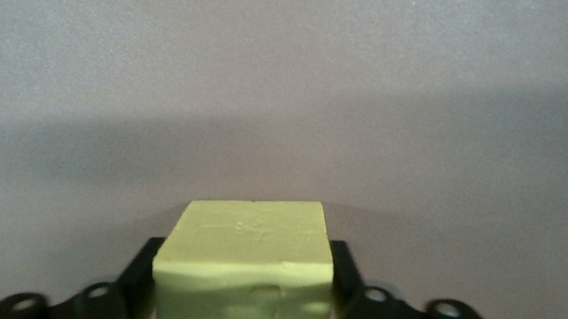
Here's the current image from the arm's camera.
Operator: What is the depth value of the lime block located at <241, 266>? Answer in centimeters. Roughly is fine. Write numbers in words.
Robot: Twelve centimetres.
